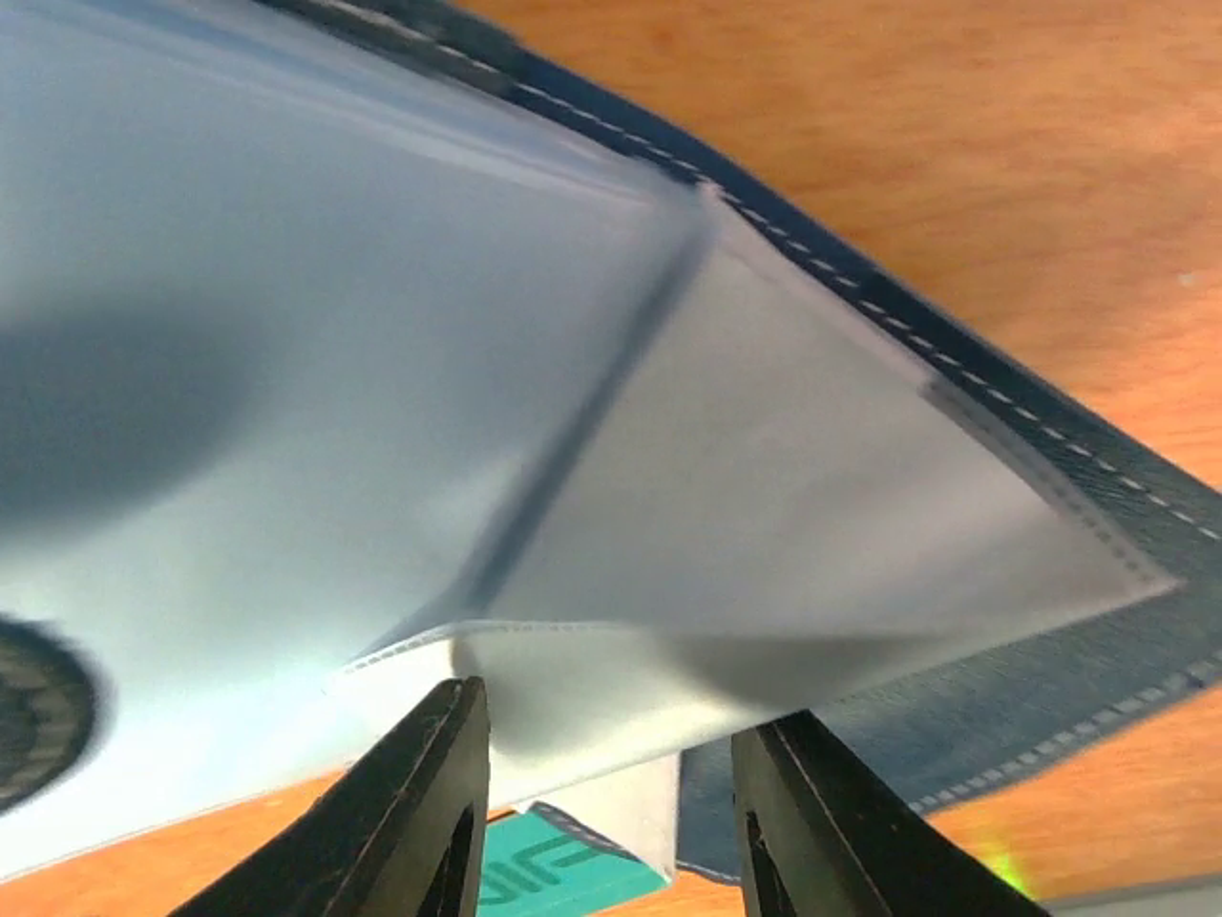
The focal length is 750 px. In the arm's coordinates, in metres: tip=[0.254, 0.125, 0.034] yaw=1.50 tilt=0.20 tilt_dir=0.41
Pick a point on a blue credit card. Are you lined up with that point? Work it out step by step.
Blue credit card: at (541, 870)
Going straight down, the gripper lands at: (595, 572)
Gap right in the image ≈ -0.014 m
Gap up in the image ≈ -0.098 m
Image right, in the arm's axes = (cos(yaw), sin(yaw)) = (cos(1.50), sin(1.50)) = (0.071, 0.997)
Image up, in the arm's axes = (-sin(yaw), cos(yaw)) = (-0.997, 0.071)
Move = gap right × image right + gap up × image up = -0.014 × (0.071, 0.997) + (-0.098) × (-0.997, 0.071) = (0.097, -0.021) m
New position = tip + move = (0.254, 0.125) + (0.097, -0.021) = (0.351, 0.104) m
Length of the move = √(0.097² + (-0.021)²) = 0.099 m
Lined up (within 0.02 m)? 0.099 ≥ 0.02, so no
